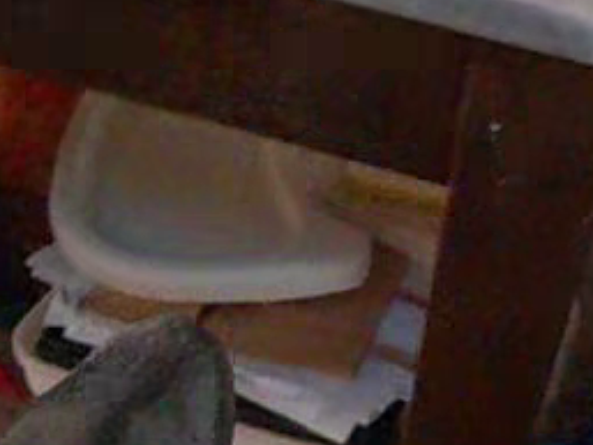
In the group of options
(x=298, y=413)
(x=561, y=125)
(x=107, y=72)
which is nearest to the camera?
(x=561, y=125)

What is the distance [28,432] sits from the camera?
0.249ft

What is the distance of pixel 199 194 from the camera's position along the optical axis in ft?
2.96

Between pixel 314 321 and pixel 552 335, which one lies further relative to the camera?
pixel 314 321

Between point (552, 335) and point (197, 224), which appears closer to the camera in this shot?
point (552, 335)

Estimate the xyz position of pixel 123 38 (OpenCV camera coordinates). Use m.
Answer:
(-0.062, -0.068, 0.367)

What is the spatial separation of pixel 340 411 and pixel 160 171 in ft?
1.03

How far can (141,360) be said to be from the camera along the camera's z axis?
8.8 centimetres

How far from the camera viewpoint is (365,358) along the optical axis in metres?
0.78

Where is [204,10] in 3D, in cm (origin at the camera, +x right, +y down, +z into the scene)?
(-3.1, -7.4, 34.1)

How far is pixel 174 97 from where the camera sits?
0.38 metres

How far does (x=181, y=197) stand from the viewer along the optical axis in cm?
89.9

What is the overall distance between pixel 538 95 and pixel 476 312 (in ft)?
0.34

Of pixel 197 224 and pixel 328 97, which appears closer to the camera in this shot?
pixel 328 97

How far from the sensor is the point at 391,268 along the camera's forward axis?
86.4 centimetres

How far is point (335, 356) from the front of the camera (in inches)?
30.71

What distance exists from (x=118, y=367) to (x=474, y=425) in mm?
349

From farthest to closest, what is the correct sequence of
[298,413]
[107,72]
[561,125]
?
[298,413]
[107,72]
[561,125]

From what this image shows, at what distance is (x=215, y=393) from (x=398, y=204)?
2.659 feet

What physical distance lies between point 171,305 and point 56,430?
0.75 m

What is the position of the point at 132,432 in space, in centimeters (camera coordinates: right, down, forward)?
(-1.3, 1.7, 7.8)

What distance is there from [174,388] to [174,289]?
2.417ft

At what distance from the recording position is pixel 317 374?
2.509 ft
